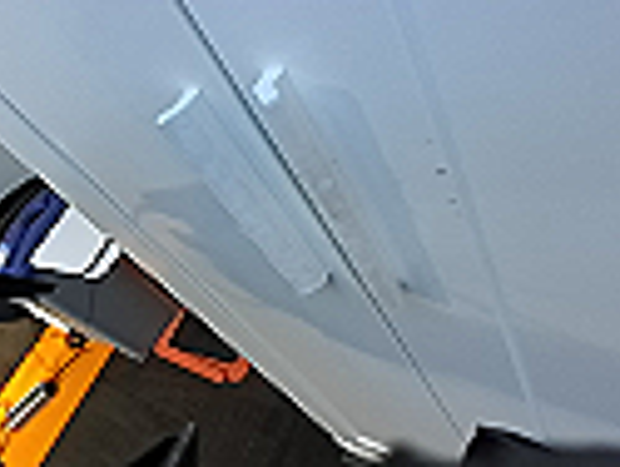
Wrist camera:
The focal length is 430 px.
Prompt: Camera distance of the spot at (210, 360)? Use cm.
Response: Approximately 145.5 centimeters

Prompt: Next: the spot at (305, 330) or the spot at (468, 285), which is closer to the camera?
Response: The spot at (468, 285)

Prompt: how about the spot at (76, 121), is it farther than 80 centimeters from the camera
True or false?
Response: False

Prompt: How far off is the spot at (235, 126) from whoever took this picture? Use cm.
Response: Approximately 27.5 centimeters

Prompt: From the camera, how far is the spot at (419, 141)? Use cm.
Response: Approximately 23.1 centimeters

